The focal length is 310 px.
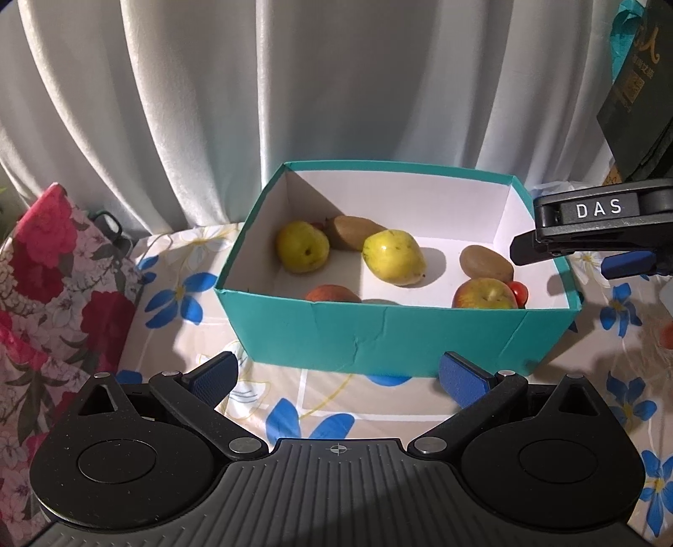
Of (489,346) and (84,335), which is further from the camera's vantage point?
(84,335)

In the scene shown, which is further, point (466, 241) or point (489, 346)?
point (466, 241)

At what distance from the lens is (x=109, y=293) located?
1.018 feet

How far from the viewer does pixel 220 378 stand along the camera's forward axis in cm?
12.0

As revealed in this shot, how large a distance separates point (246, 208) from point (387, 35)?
1.033 ft

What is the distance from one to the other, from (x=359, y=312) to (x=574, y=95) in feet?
1.705

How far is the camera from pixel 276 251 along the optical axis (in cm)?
36.6

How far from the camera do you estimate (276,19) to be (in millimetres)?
244

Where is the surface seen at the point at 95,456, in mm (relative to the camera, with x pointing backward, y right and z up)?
(-44, -52, -38)

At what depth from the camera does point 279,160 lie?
38.7 cm

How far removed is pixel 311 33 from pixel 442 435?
1.244 ft

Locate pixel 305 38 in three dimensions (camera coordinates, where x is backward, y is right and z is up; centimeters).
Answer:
(-27.7, -3.5, 26.7)

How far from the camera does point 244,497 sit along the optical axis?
0.146 feet

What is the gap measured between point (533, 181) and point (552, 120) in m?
0.131

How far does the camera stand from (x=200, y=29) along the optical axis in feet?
0.802

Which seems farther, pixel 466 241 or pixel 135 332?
pixel 466 241

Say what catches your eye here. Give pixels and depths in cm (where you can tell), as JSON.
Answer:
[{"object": "red floral cushion", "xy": [51, 295]}, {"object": "teal box", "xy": [379, 337], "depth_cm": 23.2}]

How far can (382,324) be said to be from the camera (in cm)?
21.8
